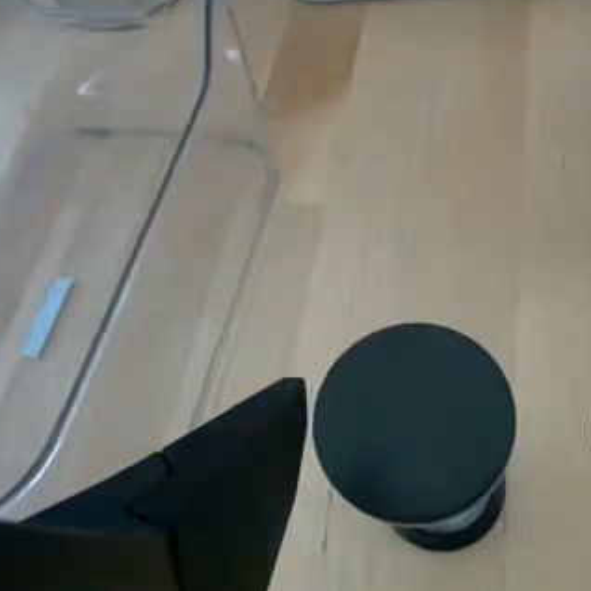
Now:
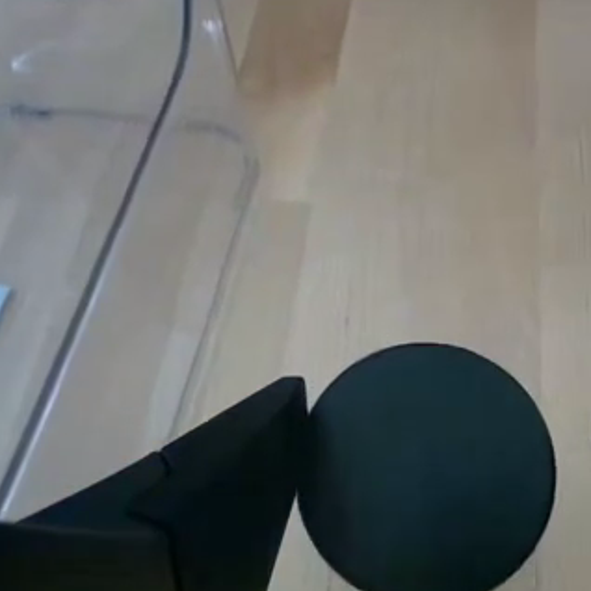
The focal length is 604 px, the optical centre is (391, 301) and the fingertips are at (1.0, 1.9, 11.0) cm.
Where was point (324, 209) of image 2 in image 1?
[334, 209]
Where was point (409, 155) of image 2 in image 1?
[410, 161]
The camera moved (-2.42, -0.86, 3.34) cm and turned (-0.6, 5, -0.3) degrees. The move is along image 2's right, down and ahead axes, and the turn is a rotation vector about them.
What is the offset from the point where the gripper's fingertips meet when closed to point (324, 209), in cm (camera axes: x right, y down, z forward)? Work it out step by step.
In image 1: (334, 209)
Lens distortion: small
Corrected for the turn = (334, 209) rotated by (0.6, -5, 0.3) degrees = (281, 201)
Disparity in x = 281 − 324 = -43 px
Pixels from centre = 281 − 391 = -110 px
Depth = (focal length × move right − pixels from centre × move ahead) / disparity = (604 × (-2.42) − (-110) × 3.34) / (-43) = (-1461.68 − (-367.4)) / (-43) = -1094.28 / (-43) = 25.4 cm
Right of the camera = (x − centre x) × depth / focal length = (324 − 391) × 25.4 / 604 = -2.8 cm
Down from the camera = (y − centre y) × depth / focal length = (209 − 301) × 25.4 / 604 = -3.9 cm
From the fingertips = (right, down, depth) − fingertips = (-2.8, -3.9, 25.4) − (1.0, 1.9, 11.0) = (-3.8, -5.8, 14.4) cm
Would closing now pinch that exact spot? no
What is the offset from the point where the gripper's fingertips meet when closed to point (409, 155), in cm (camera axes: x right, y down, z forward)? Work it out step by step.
In image 1: (410, 161)
Lens distortion: small
Corrected for the turn = (410, 161) rotated by (0.6, -5, 0.3) degrees = (358, 154)
Disparity in x = 358 − 409 = -51 px
Pixels from centre = 358 − 391 = -33 px
Depth = (focal length × move right − pixels from centre × move ahead) / disparity = (604 × (-2.42) − (-33) × 3.34) / (-51) = (-1461.68 − (-110.22)) / (-51) = -1351.46 / (-51) = 26.5 cm
Right of the camera = (x − centre x) × depth / focal length = (409 − 391) × 26.5 / 604 = 0.8 cm
Down from the camera = (y − centre y) × depth / focal length = (155 − 301) × 26.5 / 604 = -6.4 cm
From the fingertips = (right, down, depth) − fingertips = (0.8, -6.4, 26.5) − (1.0, 1.9, 11.0) = (-0.2, -8.3, 15.5) cm
Would closing now pinch that exact spot? no
